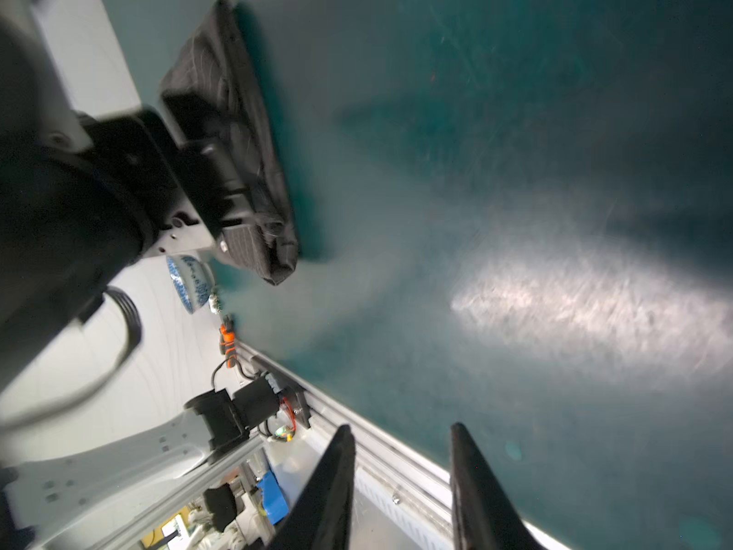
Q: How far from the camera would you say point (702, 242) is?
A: Roughly 9.7 cm.
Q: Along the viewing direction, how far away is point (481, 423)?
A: Roughly 20.5 cm.
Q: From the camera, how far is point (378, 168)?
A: Roughly 20.3 cm.
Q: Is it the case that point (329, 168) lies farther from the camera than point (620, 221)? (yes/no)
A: Yes.
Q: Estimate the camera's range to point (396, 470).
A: Roughly 31.9 cm.
